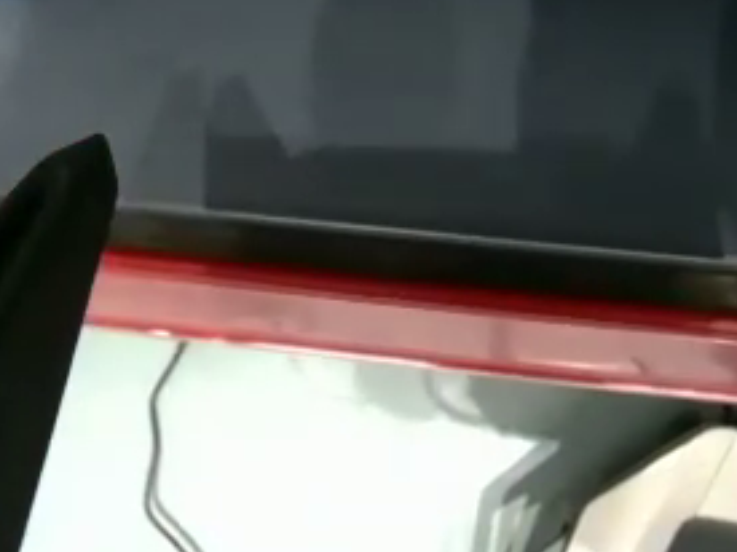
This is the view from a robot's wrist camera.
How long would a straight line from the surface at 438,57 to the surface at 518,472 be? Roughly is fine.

0.99 m

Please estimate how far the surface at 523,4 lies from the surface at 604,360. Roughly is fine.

0.07 m

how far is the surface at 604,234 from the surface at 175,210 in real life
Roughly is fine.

0.08 m

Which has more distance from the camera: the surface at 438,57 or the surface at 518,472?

The surface at 518,472

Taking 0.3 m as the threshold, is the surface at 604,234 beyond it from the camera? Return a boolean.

False

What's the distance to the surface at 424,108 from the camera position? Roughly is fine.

0.17 m

